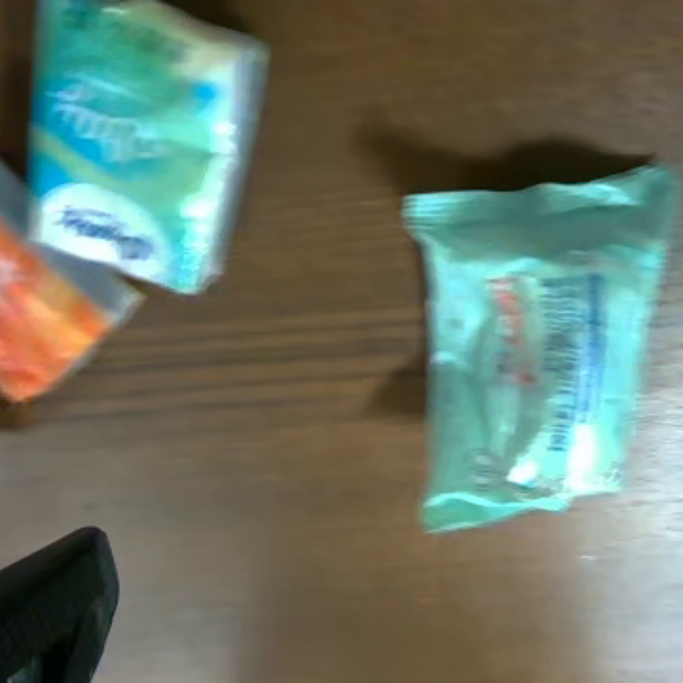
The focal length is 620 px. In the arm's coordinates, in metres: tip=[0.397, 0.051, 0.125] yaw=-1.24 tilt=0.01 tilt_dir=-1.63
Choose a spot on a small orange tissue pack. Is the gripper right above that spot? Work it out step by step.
Small orange tissue pack: at (16, 304)
Spot straight below the gripper: (415, 280)
Offset right in the image ≈ -0.123 m
Offset up in the image ≈ 0.001 m
Image right, in the arm's axes = (cos(yaw), sin(yaw)) = (cos(-1.24), sin(-1.24)) = (0.325, -0.946)
Image up, in the arm's axes = (-sin(yaw), cos(yaw)) = (0.946, 0.325)
Move = offset right × image right + offset up × image up = -0.123 × (0.325, -0.946) + 0.001 × (0.946, 0.325) = (-0.039, 0.117) m
Goal = tip + move = (0.397, 0.051) + (-0.039, 0.117) = (0.358, 0.168) m
Length of the move = √((-0.039)² + 0.117²) = 0.123 m
Lined up (within 0.02 m)? 0.123 ≥ 0.02, so no
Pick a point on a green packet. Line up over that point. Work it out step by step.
Green packet: at (547, 253)
Spot straight below the gripper: (415, 280)
Offset right in the image ≈ 0.039 m
Offset up in the image ≈ 0.018 m
Image right, in the arm's axes = (cos(yaw), sin(yaw)) = (cos(-1.24), sin(-1.24)) = (0.325, -0.946)
Image up, in the arm's axes = (-sin(yaw), cos(yaw)) = (0.946, 0.325)
Move = offset right × image right + offset up × image up = 0.039 × (0.325, -0.946) + 0.018 × (0.946, 0.325) = (0.030, -0.031) m
Goal = tip + move = (0.397, 0.051) + (0.030, -0.031) = (0.427, 0.020) m
Length of the move = √(0.030² + (-0.031)²) = 0.043 m
Lined up already (within 0.02 m)? 0.043 ≥ 0.02, so no
